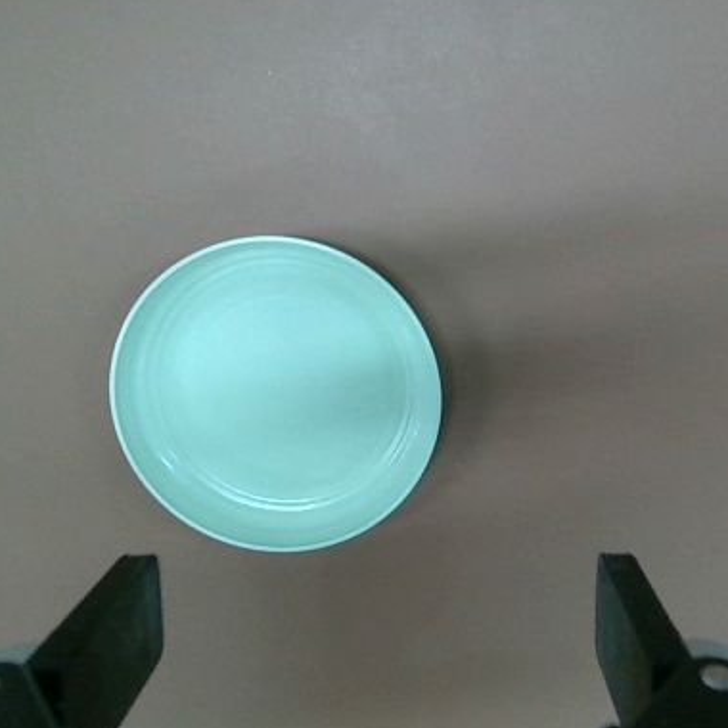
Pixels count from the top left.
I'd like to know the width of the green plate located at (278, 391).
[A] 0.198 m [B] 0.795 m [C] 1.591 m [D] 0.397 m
[A]
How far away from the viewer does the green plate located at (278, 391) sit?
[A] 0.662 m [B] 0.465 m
[B]
